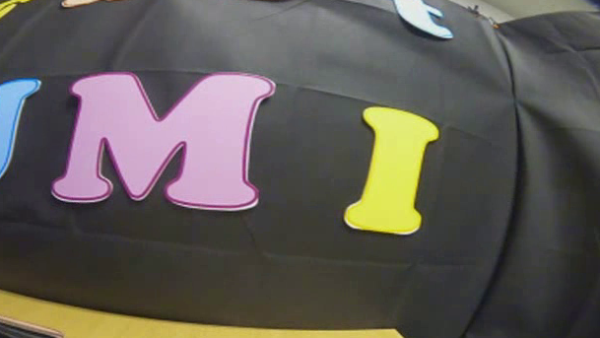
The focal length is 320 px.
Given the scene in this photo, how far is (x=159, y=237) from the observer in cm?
48.2

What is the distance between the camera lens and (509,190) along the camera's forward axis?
2.262 feet

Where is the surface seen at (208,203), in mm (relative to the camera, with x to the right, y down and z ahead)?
(-153, 62, 501)

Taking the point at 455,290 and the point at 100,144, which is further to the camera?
the point at 455,290

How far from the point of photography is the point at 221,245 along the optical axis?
50.9 centimetres

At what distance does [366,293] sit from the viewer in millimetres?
583

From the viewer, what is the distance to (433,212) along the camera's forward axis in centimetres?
61.7

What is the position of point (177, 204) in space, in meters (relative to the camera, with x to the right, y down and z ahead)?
(-0.204, 0.061, 0.488)

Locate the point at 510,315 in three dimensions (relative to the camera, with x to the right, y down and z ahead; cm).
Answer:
(58.9, 39.2, 60.4)

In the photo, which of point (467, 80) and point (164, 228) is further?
point (467, 80)

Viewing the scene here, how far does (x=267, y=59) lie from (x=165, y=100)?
198 mm

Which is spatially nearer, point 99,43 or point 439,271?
point 99,43

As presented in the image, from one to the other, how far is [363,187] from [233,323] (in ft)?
1.29

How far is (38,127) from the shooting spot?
42.3 centimetres

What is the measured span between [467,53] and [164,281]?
3.046ft

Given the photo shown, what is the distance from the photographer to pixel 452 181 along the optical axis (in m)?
0.63

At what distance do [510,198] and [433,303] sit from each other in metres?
0.38

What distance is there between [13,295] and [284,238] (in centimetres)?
65.3

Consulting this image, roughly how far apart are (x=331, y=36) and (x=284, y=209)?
402mm

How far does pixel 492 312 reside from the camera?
25.66 inches

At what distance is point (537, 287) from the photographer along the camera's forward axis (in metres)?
0.57
